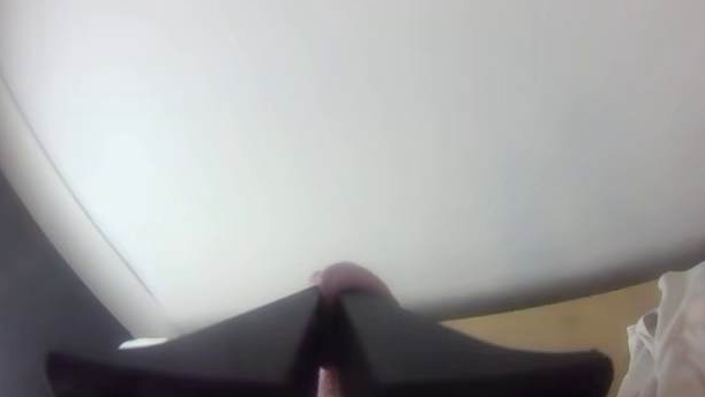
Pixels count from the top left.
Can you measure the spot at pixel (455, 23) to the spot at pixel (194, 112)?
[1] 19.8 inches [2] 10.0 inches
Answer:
[1]
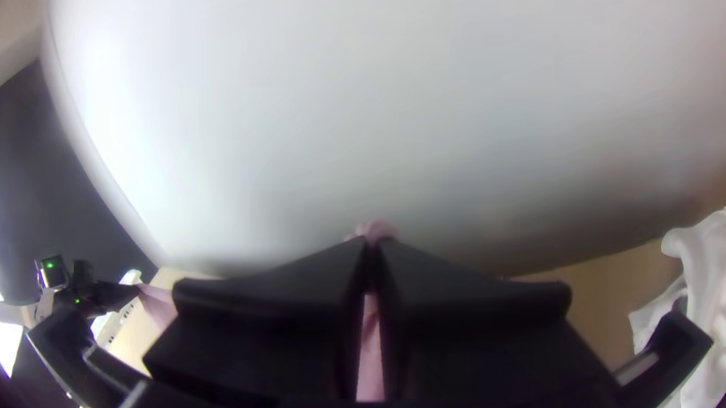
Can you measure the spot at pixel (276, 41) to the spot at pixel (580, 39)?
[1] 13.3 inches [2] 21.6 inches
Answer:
[1]
